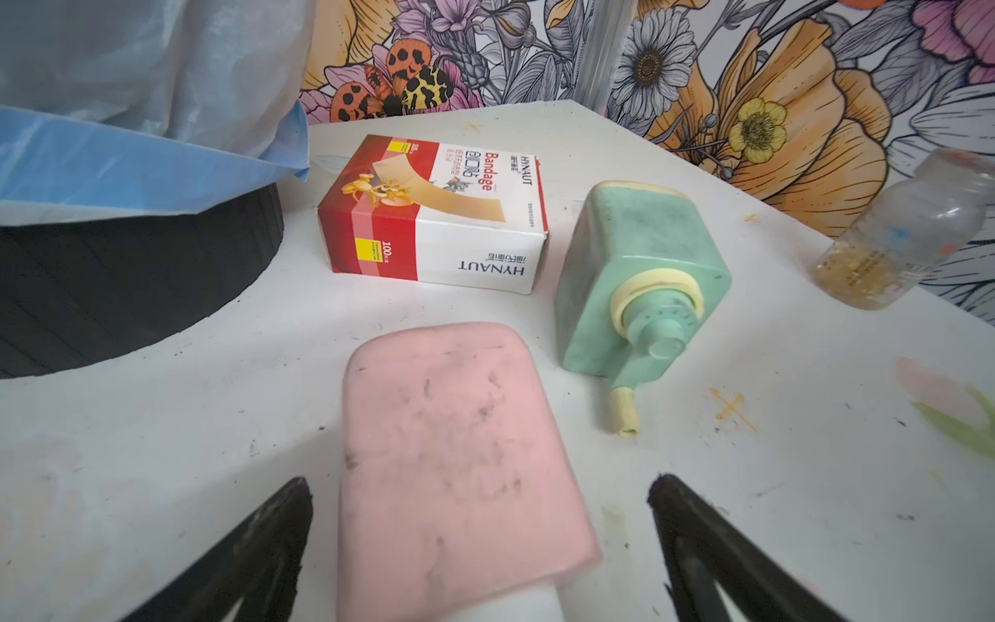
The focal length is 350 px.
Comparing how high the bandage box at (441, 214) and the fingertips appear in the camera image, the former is higher.
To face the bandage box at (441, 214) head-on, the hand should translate 27 millimeters to the left and 37 millimeters up.
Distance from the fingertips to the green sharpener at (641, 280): 96 millimeters.
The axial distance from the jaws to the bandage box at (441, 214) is 144 millimeters.
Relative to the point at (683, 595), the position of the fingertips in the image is higher.
